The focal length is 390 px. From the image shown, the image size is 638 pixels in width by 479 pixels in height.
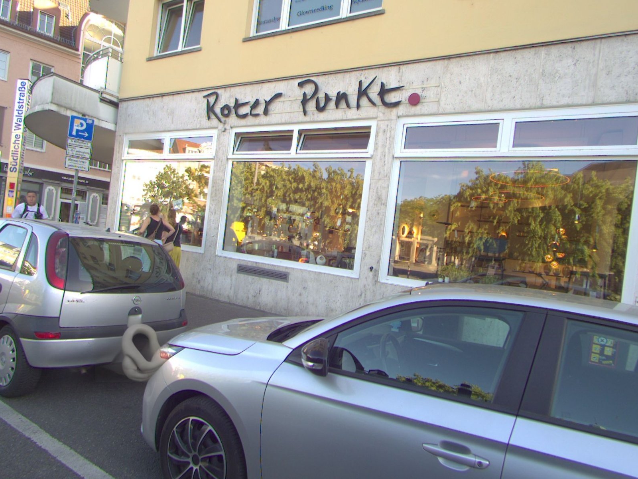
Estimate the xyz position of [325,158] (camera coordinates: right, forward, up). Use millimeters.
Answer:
(125, 7071, 1388)

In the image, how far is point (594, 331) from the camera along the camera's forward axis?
161 centimetres

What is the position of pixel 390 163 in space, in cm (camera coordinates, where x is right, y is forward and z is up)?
(117, 648, 118)

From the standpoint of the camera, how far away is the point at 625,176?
713 centimetres

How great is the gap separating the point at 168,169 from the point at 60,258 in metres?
8.55

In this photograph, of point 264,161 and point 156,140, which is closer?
point 264,161

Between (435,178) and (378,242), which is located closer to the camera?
(378,242)

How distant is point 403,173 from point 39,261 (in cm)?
537

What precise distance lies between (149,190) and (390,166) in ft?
23.9

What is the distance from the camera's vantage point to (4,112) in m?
22.2

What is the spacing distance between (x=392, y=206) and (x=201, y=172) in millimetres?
11362

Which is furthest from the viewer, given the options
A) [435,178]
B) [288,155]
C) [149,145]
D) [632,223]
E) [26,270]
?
[435,178]

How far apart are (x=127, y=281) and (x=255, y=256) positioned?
421 centimetres

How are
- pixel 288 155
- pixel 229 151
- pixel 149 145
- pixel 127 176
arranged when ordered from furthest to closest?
pixel 149 145 → pixel 127 176 → pixel 229 151 → pixel 288 155

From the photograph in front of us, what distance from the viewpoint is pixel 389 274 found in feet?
21.0

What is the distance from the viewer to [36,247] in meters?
3.34

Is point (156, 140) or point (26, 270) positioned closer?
point (26, 270)

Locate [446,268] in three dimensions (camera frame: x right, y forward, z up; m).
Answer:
(3.69, 11.49, -0.82)

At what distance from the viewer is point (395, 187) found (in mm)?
6442

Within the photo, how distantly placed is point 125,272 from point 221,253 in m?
4.37

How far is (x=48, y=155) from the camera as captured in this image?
23.6 metres

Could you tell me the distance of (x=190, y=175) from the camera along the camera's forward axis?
15.2 meters

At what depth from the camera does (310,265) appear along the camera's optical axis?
714cm
